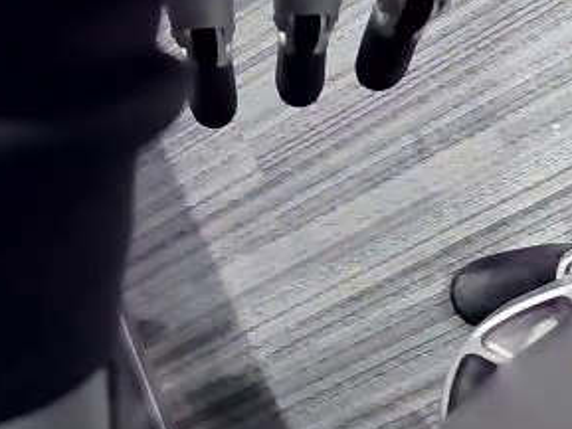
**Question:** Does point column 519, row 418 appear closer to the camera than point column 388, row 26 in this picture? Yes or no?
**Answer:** yes

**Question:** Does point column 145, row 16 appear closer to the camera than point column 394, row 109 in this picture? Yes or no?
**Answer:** yes

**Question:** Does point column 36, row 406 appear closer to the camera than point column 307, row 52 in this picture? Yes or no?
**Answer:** yes

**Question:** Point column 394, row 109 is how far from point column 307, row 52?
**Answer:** 49.1 cm

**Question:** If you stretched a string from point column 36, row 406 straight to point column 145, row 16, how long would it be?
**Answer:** 4.2 cm

